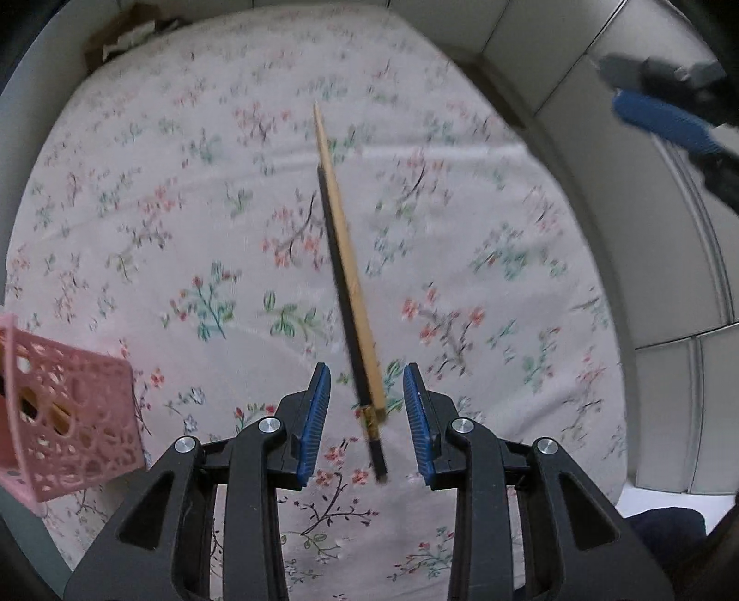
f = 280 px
Find the distance between pixel (170, 196) and the camera. (Unit: millimeters) Number only. 158
What margin of depth does pixel (602, 206) have over pixel (489, 326)? (Unit: millimeters) Number only. 349
Give me the range from the camera to pixel (345, 325). (Unit: millimeters) Number only. 157
Pixel (440, 410) is how far from the camera? (Unit: millimeters) Number only. 87
Need depth of pixel (277, 240) from the camera. (Unit: millimeters) Number only. 164
What is the distance between the camera and pixel (218, 298)? (Unit: millimeters) Number only. 149
How far is it from pixel (170, 196) over to pixel (602, 206)? (Unit: millimeters) Number only. 845
